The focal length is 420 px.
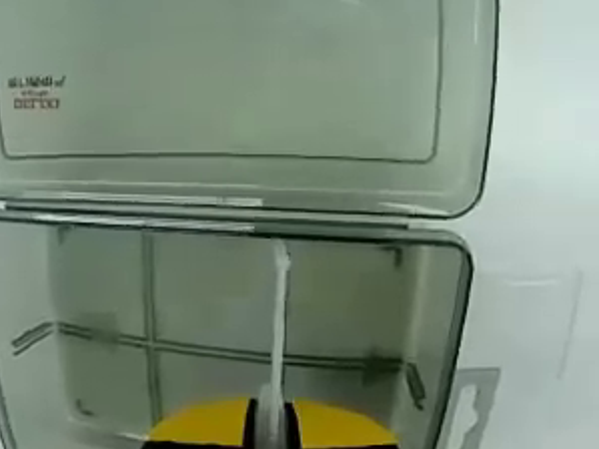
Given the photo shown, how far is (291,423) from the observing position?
9.8cm

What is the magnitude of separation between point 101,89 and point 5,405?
0.13 m

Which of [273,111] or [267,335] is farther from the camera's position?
[267,335]

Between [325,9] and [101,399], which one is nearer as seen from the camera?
[325,9]

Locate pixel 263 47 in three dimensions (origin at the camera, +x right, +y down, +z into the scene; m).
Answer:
(-0.009, -0.046, 0.104)

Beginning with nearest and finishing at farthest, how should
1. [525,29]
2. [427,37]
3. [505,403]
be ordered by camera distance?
1. [427,37]
2. [525,29]
3. [505,403]

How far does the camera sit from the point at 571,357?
15.5 centimetres

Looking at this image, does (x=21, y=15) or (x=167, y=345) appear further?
(x=167, y=345)

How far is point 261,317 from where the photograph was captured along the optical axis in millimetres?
158

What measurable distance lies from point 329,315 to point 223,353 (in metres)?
0.04

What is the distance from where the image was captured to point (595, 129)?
0.464 ft

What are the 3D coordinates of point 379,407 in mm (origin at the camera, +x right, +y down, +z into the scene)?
(34, 75, 161)

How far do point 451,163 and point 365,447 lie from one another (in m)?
0.07

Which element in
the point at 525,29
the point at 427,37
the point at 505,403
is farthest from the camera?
the point at 505,403

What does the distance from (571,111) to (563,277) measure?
67 mm

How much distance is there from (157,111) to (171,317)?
86mm

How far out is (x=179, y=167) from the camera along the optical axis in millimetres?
116

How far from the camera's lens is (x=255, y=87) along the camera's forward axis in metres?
0.11

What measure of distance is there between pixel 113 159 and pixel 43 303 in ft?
0.29

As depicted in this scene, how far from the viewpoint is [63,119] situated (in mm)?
114

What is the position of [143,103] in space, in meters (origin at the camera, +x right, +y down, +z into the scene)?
(-0.044, -0.035, 0.111)

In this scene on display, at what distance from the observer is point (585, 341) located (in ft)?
0.50

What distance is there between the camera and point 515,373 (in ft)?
0.52
